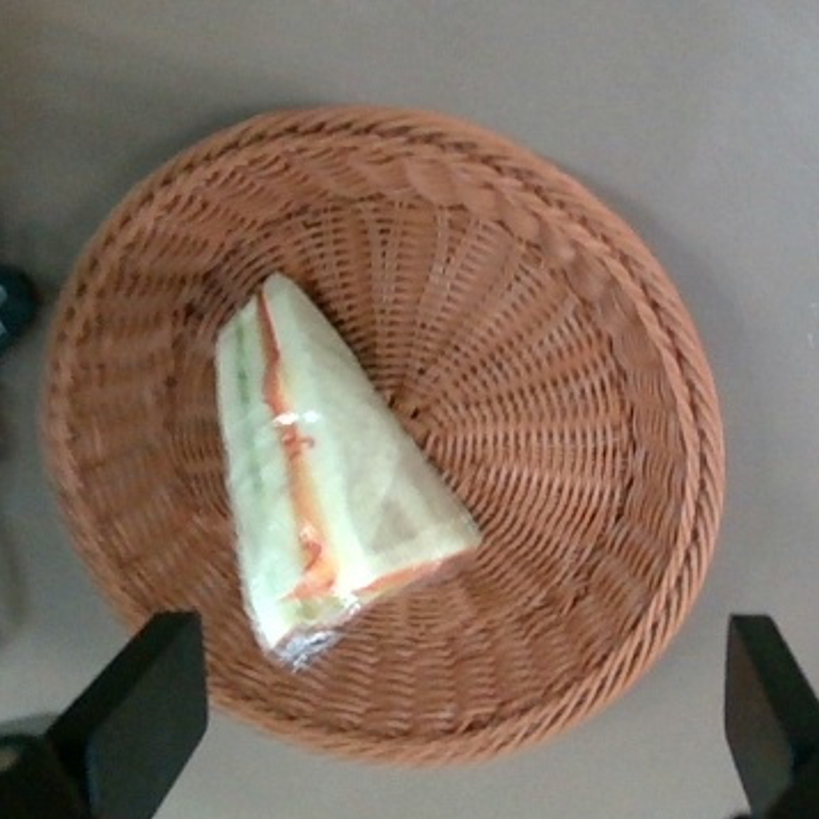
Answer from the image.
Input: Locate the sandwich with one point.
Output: <324, 469>
